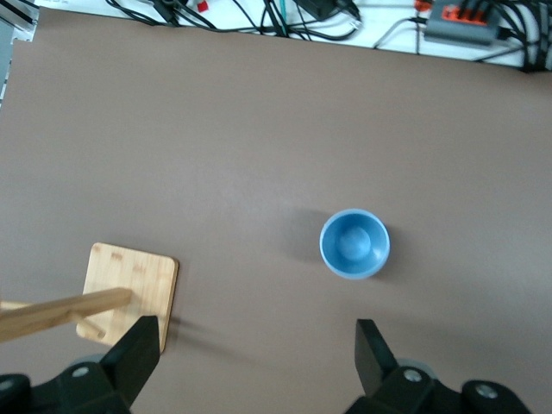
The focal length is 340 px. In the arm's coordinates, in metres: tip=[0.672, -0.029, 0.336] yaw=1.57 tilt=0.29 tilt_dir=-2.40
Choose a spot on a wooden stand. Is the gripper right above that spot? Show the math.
Wooden stand: at (130, 292)
Spot straight below the gripper: (318, 279)
Error right in the image ≈ -0.304 m
Error up in the image ≈ -0.018 m
Image right, in the arm's axes = (cos(yaw), sin(yaw)) = (cos(1.57), sin(1.57)) = (0.001, 1.000)
Image up, in the arm's axes = (-sin(yaw), cos(yaw)) = (-1.000, 0.001)
Move = error right × image right + error up × image up = -0.304 × (0.001, 1.000) + (-0.018) × (-1.000, 0.001) = (0.018, -0.304) m
Goal = tip + move = (0.672, -0.029) + (0.018, -0.304) = (0.690, -0.333) m
Length of the move = √(0.018² + (-0.304)²) = 0.305 m
Lined up (within 0.02 m)? 0.305 ≥ 0.02, so no
